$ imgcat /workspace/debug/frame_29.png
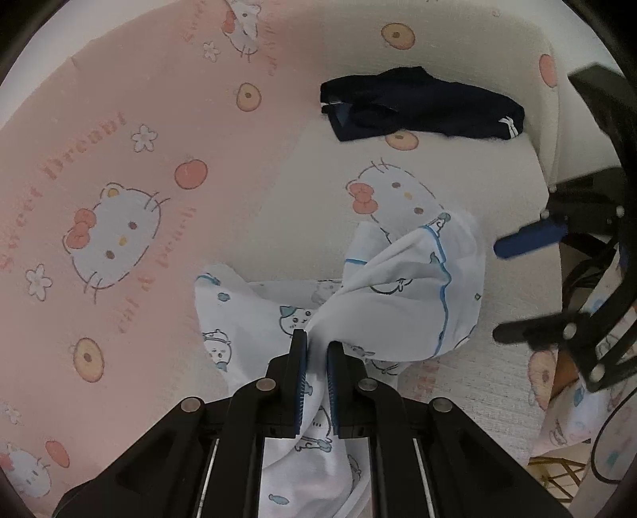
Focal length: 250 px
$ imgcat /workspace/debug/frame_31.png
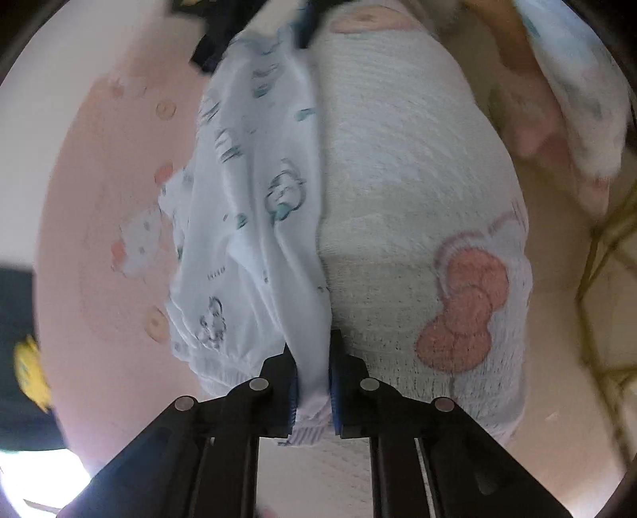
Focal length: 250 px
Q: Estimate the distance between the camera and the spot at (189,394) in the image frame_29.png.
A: Depth: 20.6 cm.
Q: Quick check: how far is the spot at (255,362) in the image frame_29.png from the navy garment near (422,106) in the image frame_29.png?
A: The distance is about 42.0 cm.
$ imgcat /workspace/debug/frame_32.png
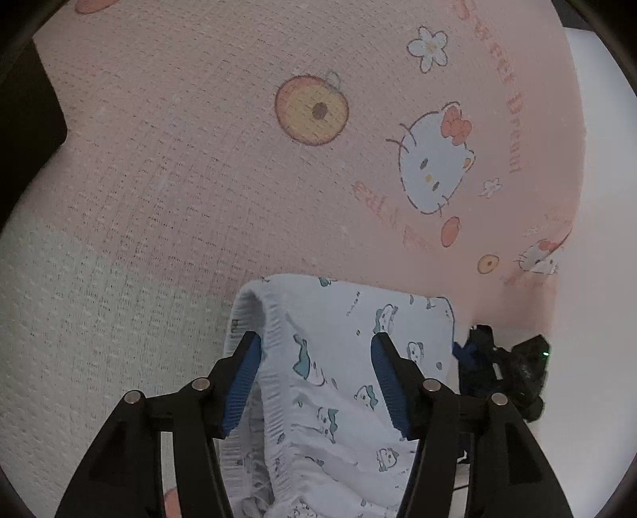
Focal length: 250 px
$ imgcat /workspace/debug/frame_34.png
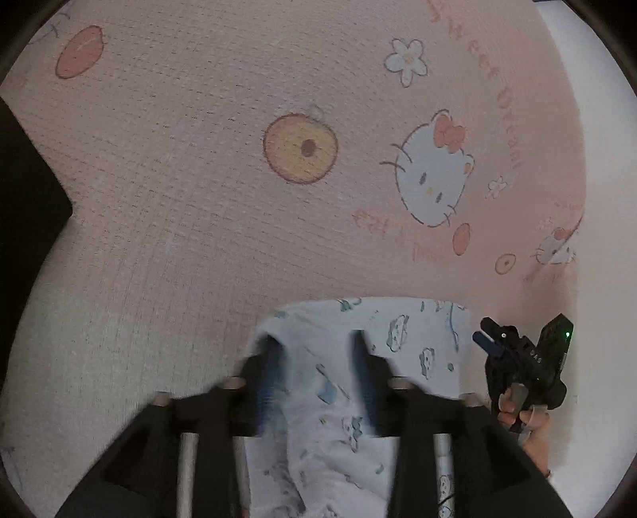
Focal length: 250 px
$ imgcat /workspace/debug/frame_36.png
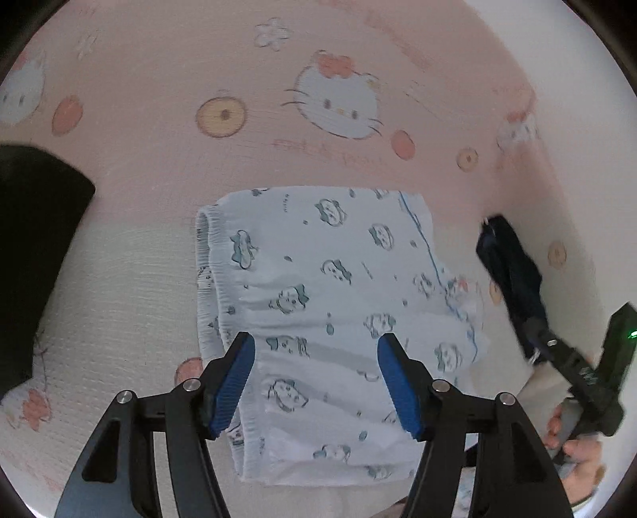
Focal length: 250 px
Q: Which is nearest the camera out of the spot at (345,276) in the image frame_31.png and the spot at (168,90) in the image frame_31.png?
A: The spot at (345,276) in the image frame_31.png is closest.
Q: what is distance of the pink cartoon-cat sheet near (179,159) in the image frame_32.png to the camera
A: That's 12.1 cm.
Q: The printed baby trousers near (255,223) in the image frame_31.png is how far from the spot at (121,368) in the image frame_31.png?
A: 53.7 cm or so.
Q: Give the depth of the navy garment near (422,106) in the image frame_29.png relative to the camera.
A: Maybe 30.1 cm.
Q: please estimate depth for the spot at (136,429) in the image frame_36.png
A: Roughly 4.9 cm from the viewpoint.
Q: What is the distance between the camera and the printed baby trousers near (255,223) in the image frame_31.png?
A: Roughly 11.7 cm.
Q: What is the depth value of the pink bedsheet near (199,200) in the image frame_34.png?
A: Maybe 15.3 cm.
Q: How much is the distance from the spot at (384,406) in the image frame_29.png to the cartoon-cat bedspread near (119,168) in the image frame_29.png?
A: About 43.4 cm apart.
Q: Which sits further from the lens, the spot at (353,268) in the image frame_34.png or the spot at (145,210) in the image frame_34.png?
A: My answer is the spot at (353,268) in the image frame_34.png.
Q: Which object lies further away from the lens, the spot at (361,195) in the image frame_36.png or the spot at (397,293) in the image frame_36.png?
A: It would be the spot at (361,195) in the image frame_36.png.
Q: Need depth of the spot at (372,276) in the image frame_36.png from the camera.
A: About 28.3 cm from the camera.
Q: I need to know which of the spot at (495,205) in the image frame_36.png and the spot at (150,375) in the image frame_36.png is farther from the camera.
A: The spot at (495,205) in the image frame_36.png is further away.
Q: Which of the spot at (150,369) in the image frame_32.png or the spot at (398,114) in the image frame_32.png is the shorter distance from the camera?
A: The spot at (150,369) in the image frame_32.png.
